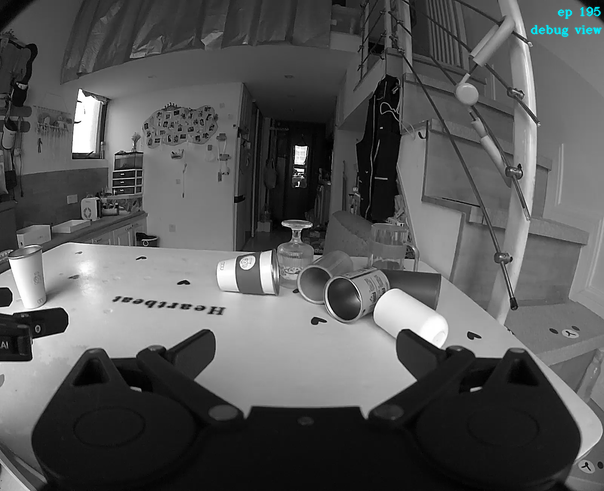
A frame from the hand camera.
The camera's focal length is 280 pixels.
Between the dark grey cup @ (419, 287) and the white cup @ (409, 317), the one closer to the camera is the white cup.
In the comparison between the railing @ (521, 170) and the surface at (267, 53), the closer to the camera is the railing @ (521, 170).
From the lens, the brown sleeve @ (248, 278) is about 46 cm away.
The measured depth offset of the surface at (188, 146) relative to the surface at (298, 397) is 232 cm.
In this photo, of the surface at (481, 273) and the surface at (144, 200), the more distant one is the surface at (144, 200).
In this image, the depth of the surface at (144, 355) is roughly 8 cm.
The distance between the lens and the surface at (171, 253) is 68 cm.
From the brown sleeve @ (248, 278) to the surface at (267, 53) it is 205 cm.
